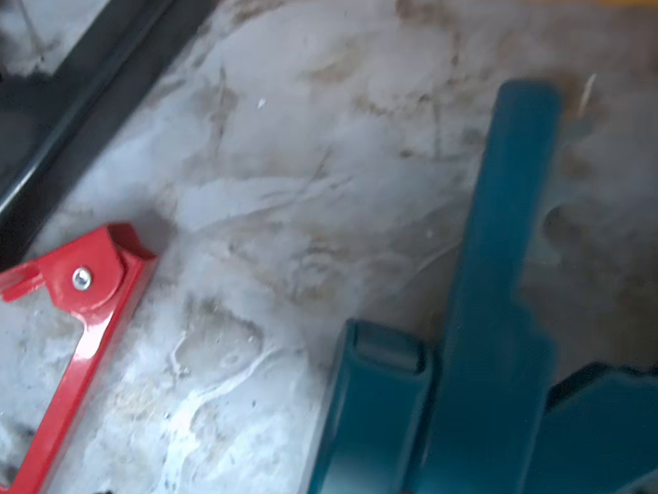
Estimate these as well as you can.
<question>Camera-to-dark teal pruning plier at (354,475) range? (Unit: meters) Answer in a sentence.</question>
<answer>In camera coordinates, the dark teal pruning plier at (354,475) has a depth of 0.129 metres.</answer>
<question>Which one's nearer, the worktop at (247,154) or the red notched plier at (83,282)? Answer in a sentence.</question>
<answer>Depth-wise, of the worktop at (247,154) and the red notched plier at (83,282), the nearer is the red notched plier.</answer>
<question>What's the depth to the black plier at (19,134)? (Unit: meters) Answer in a sentence.</question>
<answer>Measured from the camera, the black plier at (19,134) is 0.136 metres away.</answer>
<question>Can you tell how far the spot at pixel (584,100) is from the camera? (Unit: meters) Answer in a sentence.</question>
<answer>The spot at pixel (584,100) is at a depth of 0.166 metres.</answer>
<question>Estimate how far from the lens the spot at pixel (631,259) is. (Unit: meters) Answer in a sentence.</question>
<answer>Along the camera's viewing axis, the spot at pixel (631,259) is 0.166 metres out.</answer>
<question>The spot at pixel (355,183) — depth? (Unit: meters) Answer in a sentence.</question>
<answer>From the viewpoint of this photo, the spot at pixel (355,183) is 0.164 metres away.</answer>
<question>For this image, determine the depth of the spot at pixel (42,468). (Unit: meters) Answer in a sentence.</question>
<answer>Seen from the camera, the spot at pixel (42,468) lies at a depth of 0.143 metres.</answer>
<question>Estimate the real-world distance between the black plier at (19,134) and the spot at pixel (42,468). (Unit: meters) Answer in a sentence.</question>
<answer>A straight line from the black plier at (19,134) to the spot at pixel (42,468) would be 0.115 metres long.</answer>
